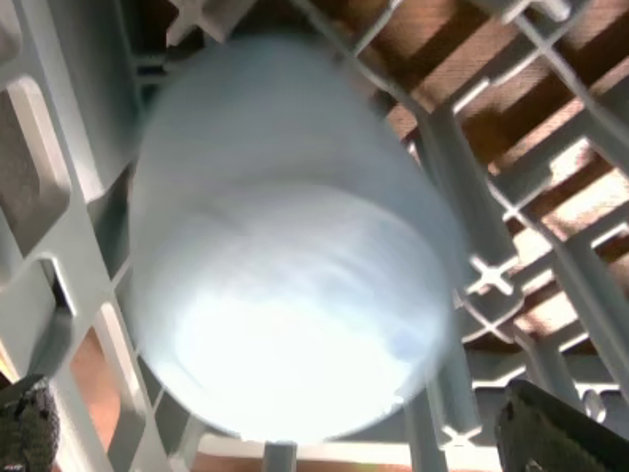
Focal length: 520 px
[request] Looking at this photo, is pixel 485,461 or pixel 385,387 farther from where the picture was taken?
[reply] pixel 485,461
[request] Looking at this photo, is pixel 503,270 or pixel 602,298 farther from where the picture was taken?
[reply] pixel 602,298
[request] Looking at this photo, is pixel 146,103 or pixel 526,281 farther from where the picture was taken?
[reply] pixel 526,281
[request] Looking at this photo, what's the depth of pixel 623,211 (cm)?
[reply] 18.5 cm
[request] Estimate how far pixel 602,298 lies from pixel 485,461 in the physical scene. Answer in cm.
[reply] 11.0 cm
